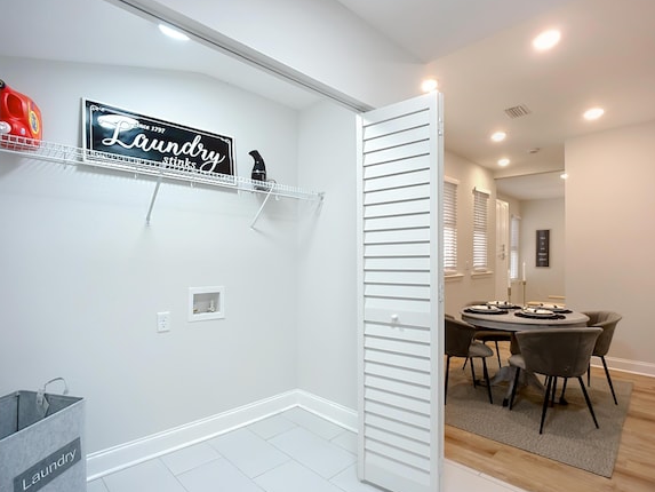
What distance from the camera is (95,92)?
6.67ft

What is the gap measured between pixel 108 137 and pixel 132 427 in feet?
5.65

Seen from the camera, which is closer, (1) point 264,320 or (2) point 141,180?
(2) point 141,180

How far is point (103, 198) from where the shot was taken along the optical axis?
6.78 feet

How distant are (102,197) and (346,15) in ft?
5.44

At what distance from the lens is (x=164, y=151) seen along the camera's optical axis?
2280 millimetres

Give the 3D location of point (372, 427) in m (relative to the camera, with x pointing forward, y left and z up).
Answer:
(1.91, -0.24, -1.00)

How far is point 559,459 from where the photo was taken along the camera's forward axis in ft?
7.19

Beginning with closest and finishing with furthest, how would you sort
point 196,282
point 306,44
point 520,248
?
point 306,44, point 196,282, point 520,248

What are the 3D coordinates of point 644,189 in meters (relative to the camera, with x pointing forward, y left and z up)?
(3.87, -3.46, 0.61)

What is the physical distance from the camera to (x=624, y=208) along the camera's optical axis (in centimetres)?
398

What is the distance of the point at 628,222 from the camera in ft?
13.0

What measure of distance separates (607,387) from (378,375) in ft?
10.1

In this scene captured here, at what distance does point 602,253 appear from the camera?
4113mm

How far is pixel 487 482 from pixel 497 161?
4623mm

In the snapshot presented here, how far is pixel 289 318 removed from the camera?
2996 mm

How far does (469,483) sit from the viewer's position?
195cm

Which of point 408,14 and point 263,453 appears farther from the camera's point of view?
point 263,453

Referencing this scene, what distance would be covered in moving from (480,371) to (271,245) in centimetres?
291

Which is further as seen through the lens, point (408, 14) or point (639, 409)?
point (639, 409)

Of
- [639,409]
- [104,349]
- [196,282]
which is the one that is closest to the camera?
[104,349]

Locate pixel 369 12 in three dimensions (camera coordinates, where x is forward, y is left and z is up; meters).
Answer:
(1.79, -0.21, 1.16)

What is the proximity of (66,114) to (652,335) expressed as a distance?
5539 mm
